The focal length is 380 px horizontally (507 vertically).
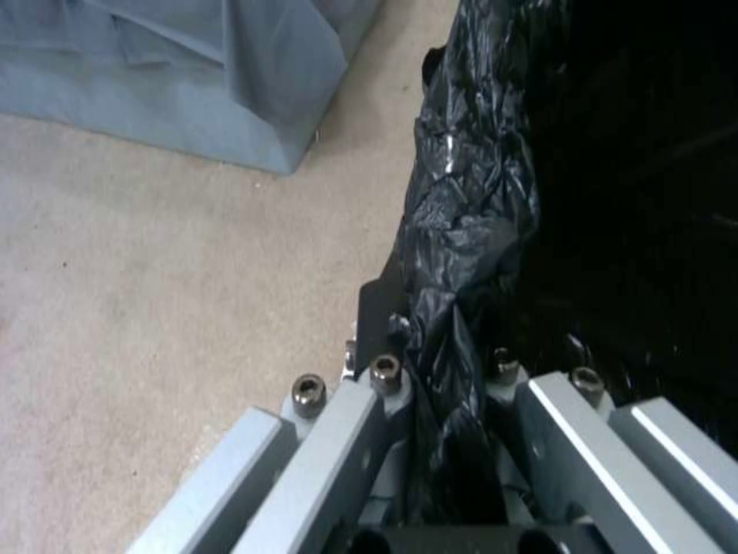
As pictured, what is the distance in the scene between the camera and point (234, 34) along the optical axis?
0.450 metres

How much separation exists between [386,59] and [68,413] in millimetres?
695

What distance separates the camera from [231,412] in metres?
0.494

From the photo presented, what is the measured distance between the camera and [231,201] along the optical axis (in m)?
0.659

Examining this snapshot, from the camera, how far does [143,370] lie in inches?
21.62

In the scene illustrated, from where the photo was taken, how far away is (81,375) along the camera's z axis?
56.7cm

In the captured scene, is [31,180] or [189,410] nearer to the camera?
[189,410]

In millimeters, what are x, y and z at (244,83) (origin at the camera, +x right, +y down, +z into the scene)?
(-156, -191, 481)

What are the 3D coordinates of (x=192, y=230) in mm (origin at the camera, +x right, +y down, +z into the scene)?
(-300, -67, 651)

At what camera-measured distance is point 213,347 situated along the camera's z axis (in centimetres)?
54.2

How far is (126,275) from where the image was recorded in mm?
637

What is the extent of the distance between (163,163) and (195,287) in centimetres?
26.8

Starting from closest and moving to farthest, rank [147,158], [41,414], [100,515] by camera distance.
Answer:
1. [100,515]
2. [41,414]
3. [147,158]

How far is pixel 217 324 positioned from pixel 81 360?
0.735ft

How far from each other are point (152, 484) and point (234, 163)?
0.417m

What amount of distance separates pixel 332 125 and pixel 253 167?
154mm

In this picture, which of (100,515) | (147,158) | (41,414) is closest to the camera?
(100,515)

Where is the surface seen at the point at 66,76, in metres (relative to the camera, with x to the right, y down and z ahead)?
(-0.571, -0.295, 0.714)

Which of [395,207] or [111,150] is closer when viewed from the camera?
[395,207]

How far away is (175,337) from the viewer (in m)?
0.563

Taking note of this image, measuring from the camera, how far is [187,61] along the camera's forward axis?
0.539 m

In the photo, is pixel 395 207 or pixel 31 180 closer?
pixel 395 207

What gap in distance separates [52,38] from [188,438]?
0.529 m
